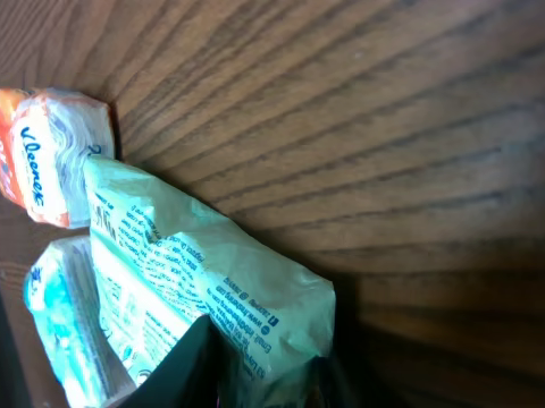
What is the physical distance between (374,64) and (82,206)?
0.120 m

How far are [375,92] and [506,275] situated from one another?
4.3 cm

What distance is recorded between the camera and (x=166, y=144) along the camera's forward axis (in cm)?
12.9

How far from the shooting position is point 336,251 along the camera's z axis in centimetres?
9.0

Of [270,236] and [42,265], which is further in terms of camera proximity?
[42,265]

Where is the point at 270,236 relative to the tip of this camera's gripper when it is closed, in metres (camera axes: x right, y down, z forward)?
(-0.002, -0.025, 0.009)

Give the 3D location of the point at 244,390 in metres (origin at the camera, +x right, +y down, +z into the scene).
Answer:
(-0.005, 0.031, 0.061)

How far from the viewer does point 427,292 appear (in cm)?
7.7

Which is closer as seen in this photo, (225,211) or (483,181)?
(483,181)

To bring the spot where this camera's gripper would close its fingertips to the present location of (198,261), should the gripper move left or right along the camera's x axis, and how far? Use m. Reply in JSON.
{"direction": "left", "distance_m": 0.019}

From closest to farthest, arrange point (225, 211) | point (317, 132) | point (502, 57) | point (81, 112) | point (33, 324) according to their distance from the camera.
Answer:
point (502, 57), point (317, 132), point (225, 211), point (81, 112), point (33, 324)

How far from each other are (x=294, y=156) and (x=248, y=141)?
0.054 ft

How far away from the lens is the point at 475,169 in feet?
0.217

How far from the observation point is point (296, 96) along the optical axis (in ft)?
0.292

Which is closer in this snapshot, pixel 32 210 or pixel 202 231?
pixel 202 231

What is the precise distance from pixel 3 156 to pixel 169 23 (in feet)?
0.320

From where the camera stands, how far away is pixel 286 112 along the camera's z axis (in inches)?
3.62

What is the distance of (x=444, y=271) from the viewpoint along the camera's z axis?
7.4cm

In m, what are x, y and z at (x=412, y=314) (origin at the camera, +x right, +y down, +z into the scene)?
(0.031, 0.024, 0.080)

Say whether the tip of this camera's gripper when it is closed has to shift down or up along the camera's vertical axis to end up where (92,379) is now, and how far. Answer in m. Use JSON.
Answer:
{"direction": "down", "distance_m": 0.040}

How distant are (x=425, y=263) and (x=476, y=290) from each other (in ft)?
0.035

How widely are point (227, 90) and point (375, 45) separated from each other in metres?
0.045

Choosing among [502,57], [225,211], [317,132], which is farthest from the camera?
[225,211]

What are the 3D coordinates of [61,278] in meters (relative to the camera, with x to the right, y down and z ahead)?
(-0.089, 0.032, 0.157)

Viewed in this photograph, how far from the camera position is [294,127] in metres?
0.091

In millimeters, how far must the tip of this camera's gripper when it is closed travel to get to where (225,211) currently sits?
41

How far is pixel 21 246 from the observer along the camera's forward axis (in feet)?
0.936
